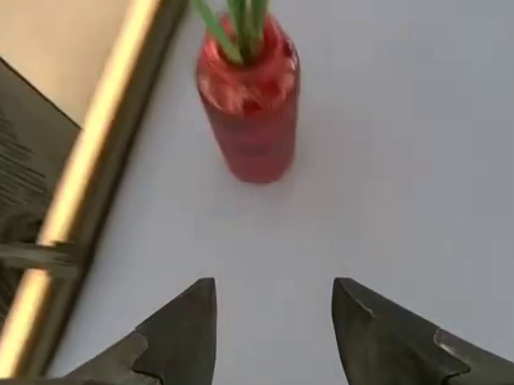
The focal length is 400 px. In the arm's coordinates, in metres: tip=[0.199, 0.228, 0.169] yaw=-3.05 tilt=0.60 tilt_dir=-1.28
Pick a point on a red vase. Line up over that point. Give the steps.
Red vase: pixel (249, 92)
Going straight down, the gripper lands at: (289, 315)
Offset right in the picture ≈ -0.012 m
Offset up in the picture ≈ 0.098 m
Picture right, in the arm's axes = (cos(yaw), sin(yaw)) = (cos(-3.05), sin(-3.05)) = (-0.996, -0.091)
Picture up, in the arm's axes = (-sin(yaw), cos(yaw)) = (0.091, -0.996)
Move = offset right × picture right + offset up × picture up = -0.012 × (-0.996, -0.091) + 0.098 × (0.091, -0.996) = (0.021, -0.097) m
New position = tip + move = (0.199, 0.228) + (0.021, -0.097) = (0.220, 0.131) m
Distance to move = √(0.021² + (-0.097)²) = 0.099 m
Lined up to begin with (within 0.02 m)? 0.099 ≥ 0.02, so no
